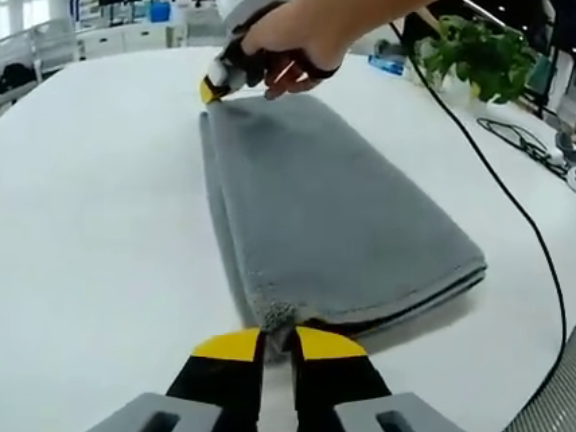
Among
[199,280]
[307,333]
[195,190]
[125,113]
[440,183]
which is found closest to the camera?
[307,333]

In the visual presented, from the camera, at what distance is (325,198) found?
8.48 inches

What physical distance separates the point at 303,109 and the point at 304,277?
275 millimetres

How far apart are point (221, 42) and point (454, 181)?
2.63 meters

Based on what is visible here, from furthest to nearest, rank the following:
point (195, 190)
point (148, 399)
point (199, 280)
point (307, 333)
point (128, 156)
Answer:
point (128, 156) > point (195, 190) > point (199, 280) > point (307, 333) > point (148, 399)

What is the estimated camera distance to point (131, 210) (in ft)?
0.71

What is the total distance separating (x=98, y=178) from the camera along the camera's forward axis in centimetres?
24.2

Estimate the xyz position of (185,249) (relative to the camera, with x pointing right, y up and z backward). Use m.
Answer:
(-0.073, -0.024, -0.194)

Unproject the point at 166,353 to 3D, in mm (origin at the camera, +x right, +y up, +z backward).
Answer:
(-67, -77, -135)

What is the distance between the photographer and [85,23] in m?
3.59

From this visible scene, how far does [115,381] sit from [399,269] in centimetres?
17.8

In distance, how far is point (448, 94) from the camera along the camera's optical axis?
772mm

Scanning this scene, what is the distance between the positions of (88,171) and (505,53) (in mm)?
935

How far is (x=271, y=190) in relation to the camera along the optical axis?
0.711ft

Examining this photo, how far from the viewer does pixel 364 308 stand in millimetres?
141

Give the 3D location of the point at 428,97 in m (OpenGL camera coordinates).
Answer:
(0.402, 0.333, -0.694)

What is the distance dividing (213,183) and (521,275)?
1.033 ft

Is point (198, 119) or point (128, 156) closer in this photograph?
point (128, 156)

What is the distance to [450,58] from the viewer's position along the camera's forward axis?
2.031 ft

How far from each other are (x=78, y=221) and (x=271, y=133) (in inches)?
8.31

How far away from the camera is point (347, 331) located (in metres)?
0.15

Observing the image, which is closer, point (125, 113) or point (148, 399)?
point (148, 399)
